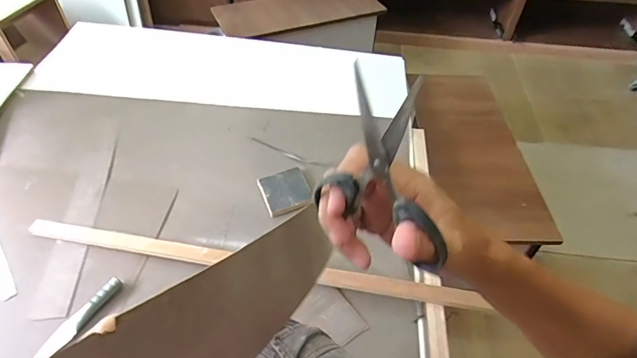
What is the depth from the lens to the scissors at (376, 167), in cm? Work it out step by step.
Edge pixels: (420, 77), (420, 269)
Physical size across the view ≈ 10.3 cm
Apparent size = 269 - 77 = 192 px
Focal length ≈ 410 px
Distance from the camera = focal length * physical size / apparent size = 410 * 10.3 / 192 = 22.0 cm
